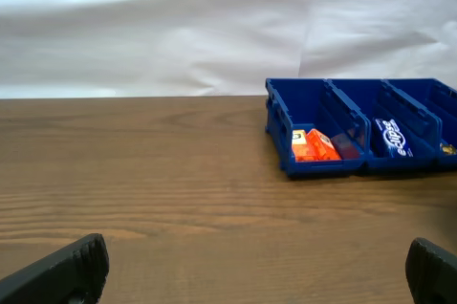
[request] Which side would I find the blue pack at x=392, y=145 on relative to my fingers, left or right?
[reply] Right
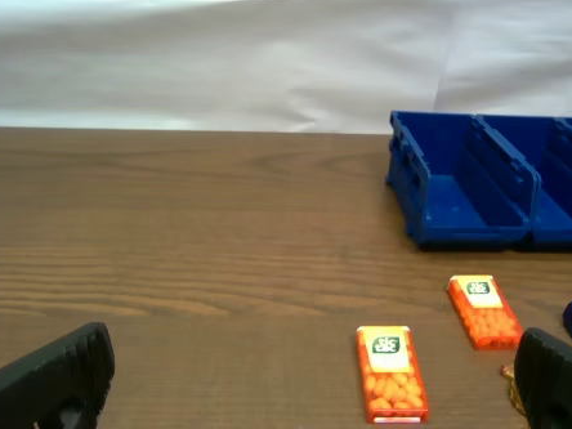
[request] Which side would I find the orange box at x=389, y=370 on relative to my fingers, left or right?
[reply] Right
